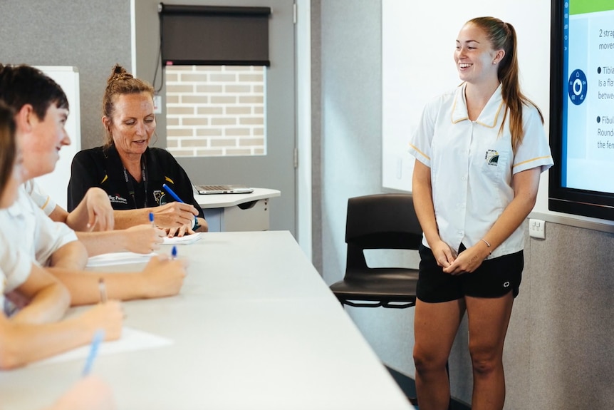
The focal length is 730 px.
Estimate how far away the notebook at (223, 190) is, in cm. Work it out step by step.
Edges: (195, 189), (253, 189)
True size ≈ 30.1 cm
Apparent size = 253 - 195 = 58 px
Distance = focal length * true size / apparent size = 730 * 30.1 / 58 = 378.8 cm
